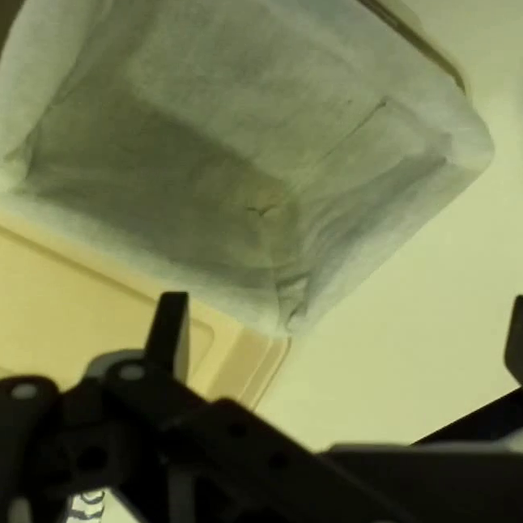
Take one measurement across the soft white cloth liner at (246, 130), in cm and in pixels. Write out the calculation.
Actual span ≈ 21.7 cm
Opposite edges: (19, 13), (425, 222)
Apparent span = √((425 − 19)² + (222 − 13)²) = 457 px
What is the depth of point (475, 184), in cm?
38.8
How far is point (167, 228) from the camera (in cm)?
30.2
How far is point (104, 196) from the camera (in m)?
0.29
